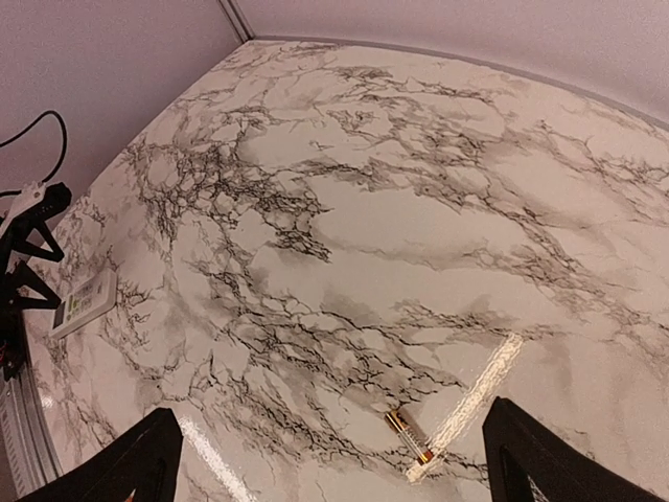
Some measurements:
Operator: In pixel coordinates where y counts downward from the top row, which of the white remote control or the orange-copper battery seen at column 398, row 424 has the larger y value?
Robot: the orange-copper battery
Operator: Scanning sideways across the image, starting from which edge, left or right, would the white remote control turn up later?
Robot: right
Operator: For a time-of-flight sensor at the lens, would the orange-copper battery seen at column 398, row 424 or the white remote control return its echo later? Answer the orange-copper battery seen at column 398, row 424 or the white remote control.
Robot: the white remote control
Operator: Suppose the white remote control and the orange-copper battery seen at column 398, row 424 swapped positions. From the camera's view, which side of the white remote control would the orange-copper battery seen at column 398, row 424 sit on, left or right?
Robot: left
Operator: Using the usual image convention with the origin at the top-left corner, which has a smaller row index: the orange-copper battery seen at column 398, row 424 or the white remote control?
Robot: the white remote control
